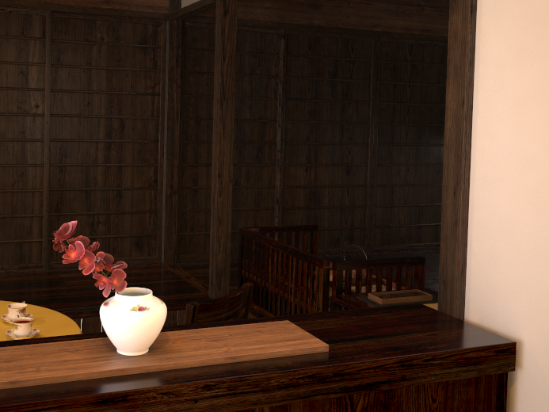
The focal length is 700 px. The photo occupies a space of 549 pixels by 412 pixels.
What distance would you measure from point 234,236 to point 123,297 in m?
4.16

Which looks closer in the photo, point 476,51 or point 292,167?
point 476,51

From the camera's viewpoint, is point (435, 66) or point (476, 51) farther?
point (435, 66)

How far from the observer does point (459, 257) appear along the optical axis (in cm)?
256

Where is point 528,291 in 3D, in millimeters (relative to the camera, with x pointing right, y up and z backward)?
(804, -266, -2321)

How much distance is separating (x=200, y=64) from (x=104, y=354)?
4.12 m

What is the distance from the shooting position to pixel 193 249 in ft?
19.5

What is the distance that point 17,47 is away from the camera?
200 inches

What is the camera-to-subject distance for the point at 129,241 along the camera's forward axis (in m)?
5.69

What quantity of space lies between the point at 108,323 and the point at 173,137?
3.86 metres

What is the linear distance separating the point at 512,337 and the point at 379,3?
459 centimetres

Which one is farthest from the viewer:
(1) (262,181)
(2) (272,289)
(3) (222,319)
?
(1) (262,181)

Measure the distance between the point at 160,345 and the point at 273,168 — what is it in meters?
4.19

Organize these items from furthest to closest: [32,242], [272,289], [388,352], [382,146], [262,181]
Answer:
[382,146], [262,181], [32,242], [272,289], [388,352]

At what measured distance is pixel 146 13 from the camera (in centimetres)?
544

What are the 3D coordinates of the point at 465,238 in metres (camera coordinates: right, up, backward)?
(0.67, -0.11, -2.56)

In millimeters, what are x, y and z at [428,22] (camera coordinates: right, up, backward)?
(1461, 1736, -6639)

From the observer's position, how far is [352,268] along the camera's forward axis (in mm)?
3668

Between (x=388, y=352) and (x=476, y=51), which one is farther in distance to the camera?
(x=476, y=51)

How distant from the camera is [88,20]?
5318mm

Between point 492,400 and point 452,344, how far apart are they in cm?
23

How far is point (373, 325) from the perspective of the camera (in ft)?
8.02

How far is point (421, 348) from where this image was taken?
2.22 meters
